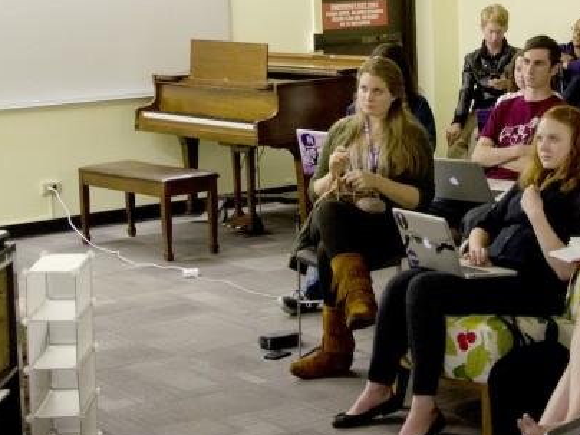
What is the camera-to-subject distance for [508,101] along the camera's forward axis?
706 centimetres

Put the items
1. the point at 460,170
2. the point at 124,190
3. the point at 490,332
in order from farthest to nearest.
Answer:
the point at 124,190 → the point at 460,170 → the point at 490,332

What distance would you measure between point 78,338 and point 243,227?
4.24 meters

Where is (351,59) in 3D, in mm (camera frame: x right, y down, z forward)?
(401, -1040, 9349)

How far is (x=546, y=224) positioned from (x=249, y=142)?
4.02 metres

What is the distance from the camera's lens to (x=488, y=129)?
708 cm

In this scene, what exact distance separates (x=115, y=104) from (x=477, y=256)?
5.06 metres

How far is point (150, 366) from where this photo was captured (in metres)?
6.38

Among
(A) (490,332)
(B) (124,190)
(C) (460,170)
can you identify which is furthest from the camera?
(B) (124,190)

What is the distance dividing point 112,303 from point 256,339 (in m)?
1.12

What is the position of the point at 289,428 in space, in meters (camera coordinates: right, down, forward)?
(0.00, 0.80, 5.49)

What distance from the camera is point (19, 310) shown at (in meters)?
5.19

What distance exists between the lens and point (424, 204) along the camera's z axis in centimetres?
614

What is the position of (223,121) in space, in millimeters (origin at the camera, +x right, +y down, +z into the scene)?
(-426, -616, 9144)

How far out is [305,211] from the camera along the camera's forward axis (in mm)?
8697

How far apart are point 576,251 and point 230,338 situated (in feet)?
8.00

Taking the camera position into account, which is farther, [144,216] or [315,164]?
[144,216]

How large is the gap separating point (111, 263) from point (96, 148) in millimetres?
1512

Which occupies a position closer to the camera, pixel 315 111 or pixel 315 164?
pixel 315 164

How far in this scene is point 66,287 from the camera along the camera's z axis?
5.18 metres

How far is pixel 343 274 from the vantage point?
6.02 meters

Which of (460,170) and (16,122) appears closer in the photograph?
(460,170)

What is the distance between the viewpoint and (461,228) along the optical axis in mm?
6094
